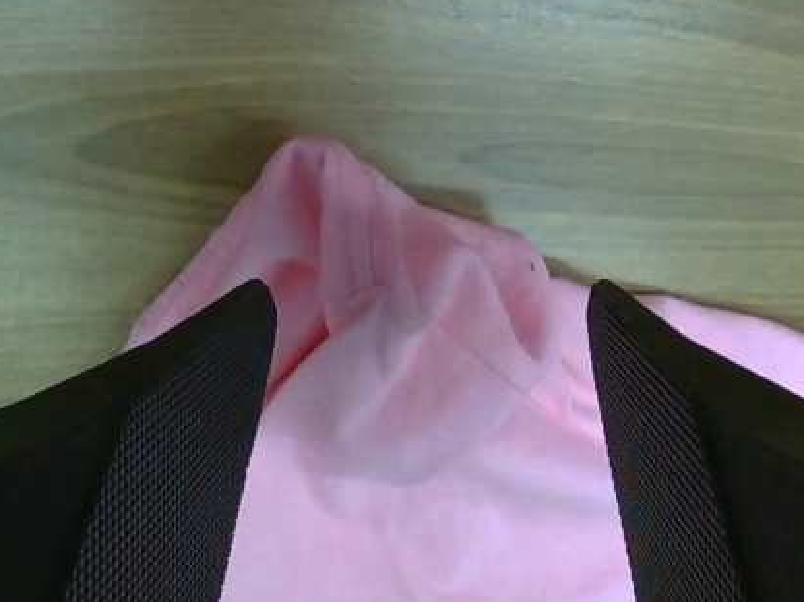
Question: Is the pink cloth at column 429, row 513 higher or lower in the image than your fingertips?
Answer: lower

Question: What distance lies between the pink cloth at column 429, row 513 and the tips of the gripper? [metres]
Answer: 0.111

